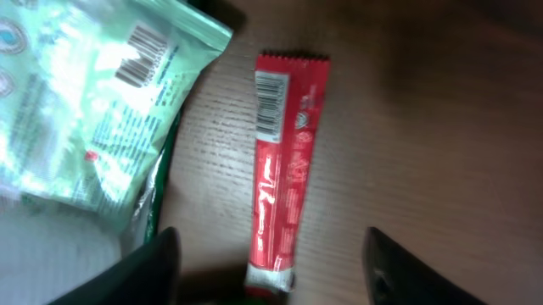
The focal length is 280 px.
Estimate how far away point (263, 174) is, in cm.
14.6
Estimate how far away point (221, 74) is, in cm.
13.7
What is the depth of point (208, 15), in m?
0.11
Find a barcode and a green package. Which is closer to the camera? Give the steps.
Barcode: pixel (272, 83), depth ≈ 13.1 cm
Green package: pixel (104, 58), depth ≈ 11.0 cm
Comparison: 11.0 < 13.1
Closer: green package
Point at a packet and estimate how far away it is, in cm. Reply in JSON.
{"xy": [291, 77], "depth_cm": 12.8}
